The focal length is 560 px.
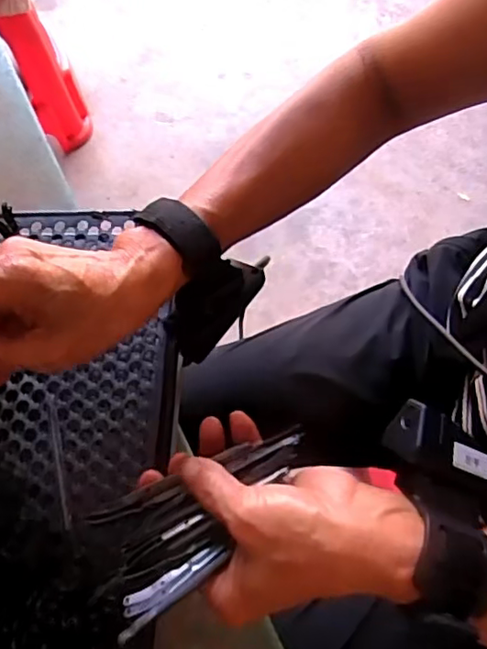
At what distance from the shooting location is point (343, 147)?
360mm

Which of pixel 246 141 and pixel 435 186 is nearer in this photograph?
pixel 246 141

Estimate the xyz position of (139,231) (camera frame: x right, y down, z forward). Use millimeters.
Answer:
(-62, -57, 337)

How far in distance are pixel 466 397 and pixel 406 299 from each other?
10.9cm

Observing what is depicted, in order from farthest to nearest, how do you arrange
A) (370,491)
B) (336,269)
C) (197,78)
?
(197,78), (336,269), (370,491)

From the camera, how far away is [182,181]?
1.173 m

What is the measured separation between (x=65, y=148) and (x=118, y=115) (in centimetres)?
14.6

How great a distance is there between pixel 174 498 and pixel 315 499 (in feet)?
0.264

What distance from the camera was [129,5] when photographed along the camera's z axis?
1347 millimetres

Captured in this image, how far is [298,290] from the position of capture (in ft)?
3.622

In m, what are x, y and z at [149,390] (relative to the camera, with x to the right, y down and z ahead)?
(-0.059, 0.039, 0.373)

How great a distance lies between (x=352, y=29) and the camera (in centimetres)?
134.6

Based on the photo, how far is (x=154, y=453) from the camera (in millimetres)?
359

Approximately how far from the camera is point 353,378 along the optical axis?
1.609 feet

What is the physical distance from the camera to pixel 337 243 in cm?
114.5

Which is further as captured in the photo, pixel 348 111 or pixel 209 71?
pixel 209 71

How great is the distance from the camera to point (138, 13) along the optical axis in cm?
133.8

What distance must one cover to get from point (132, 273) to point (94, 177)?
95.8cm

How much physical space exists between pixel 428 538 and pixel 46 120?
3.614 ft

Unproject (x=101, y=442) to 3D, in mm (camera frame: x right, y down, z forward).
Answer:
(-85, 67, 364)

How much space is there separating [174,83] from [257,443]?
1.149 meters

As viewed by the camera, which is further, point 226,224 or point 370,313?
point 370,313

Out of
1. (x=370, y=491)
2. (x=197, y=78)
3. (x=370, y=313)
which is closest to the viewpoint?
(x=370, y=491)
